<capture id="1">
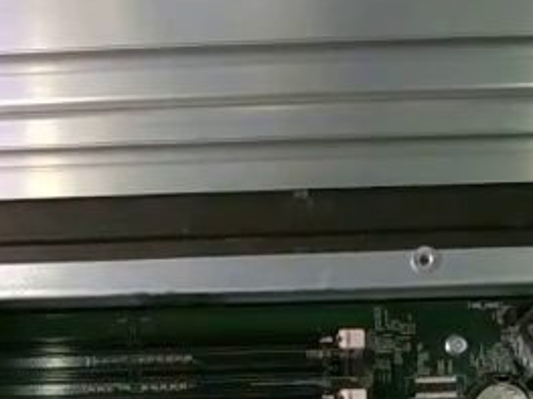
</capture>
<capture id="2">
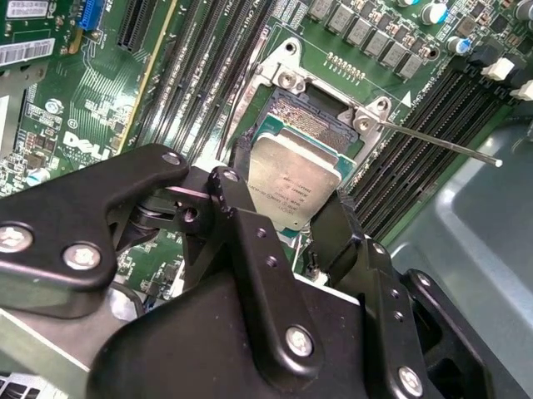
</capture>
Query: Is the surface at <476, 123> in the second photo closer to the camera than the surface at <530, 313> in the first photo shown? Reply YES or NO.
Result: YES
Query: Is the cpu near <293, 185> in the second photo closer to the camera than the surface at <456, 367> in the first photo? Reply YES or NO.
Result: YES
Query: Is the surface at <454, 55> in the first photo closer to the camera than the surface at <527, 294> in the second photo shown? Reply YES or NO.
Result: NO
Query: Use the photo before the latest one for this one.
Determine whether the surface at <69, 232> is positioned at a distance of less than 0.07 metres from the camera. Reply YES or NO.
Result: NO
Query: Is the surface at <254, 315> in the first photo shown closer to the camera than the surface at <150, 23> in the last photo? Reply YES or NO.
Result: NO
